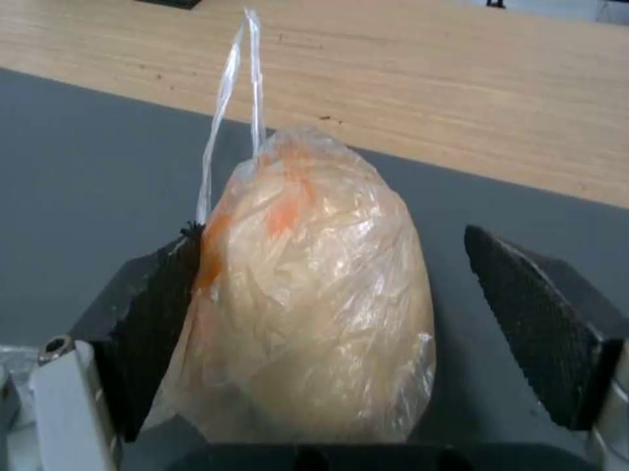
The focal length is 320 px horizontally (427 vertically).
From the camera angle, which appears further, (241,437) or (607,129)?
(607,129)

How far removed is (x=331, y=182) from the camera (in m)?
0.113

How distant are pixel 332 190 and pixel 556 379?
7.5 cm

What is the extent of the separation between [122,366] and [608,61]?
372mm

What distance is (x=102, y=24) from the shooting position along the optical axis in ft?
0.899

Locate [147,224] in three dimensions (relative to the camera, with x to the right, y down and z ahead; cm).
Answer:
(-7.9, -0.4, 15.0)

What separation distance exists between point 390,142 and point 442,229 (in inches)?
2.25

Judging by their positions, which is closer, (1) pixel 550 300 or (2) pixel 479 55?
(1) pixel 550 300

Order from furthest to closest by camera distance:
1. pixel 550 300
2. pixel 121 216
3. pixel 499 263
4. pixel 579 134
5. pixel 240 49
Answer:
pixel 240 49
pixel 579 134
pixel 121 216
pixel 499 263
pixel 550 300

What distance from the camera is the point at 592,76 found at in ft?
0.827

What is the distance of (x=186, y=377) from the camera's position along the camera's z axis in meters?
0.103

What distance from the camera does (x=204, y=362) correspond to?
0.101 metres

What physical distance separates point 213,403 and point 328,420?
3.7cm

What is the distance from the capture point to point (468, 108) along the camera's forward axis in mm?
219

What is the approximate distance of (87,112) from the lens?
0.198 m

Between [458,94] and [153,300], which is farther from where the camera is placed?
[458,94]

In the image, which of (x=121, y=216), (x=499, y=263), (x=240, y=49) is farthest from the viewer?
(x=240, y=49)

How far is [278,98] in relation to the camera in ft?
0.711

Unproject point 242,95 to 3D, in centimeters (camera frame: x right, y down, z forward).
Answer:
(-5.0, -7.1, 21.7)

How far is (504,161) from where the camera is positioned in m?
0.187

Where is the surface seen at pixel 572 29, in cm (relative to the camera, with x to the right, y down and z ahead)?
(24.5, -14.7, 30.5)

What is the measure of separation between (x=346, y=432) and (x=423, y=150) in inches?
5.50

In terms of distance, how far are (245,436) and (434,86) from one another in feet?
0.711
